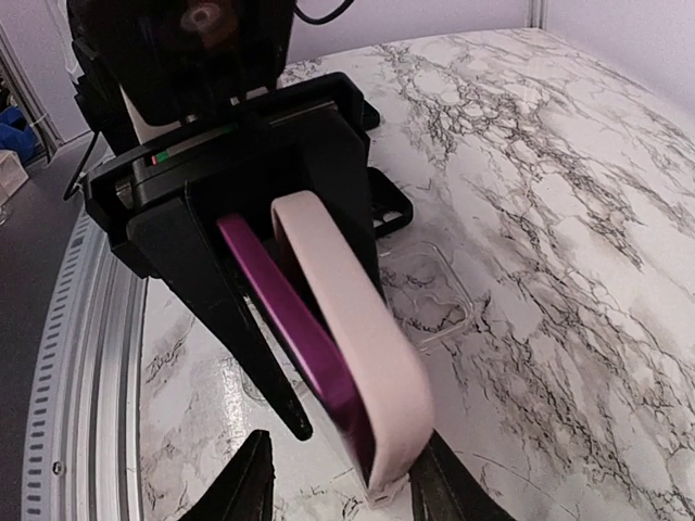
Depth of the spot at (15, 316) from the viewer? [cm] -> 30.1 cm
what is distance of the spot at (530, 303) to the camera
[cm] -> 22.8 cm
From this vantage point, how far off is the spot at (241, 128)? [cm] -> 11.4 cm
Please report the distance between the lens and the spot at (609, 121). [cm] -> 35.4 cm
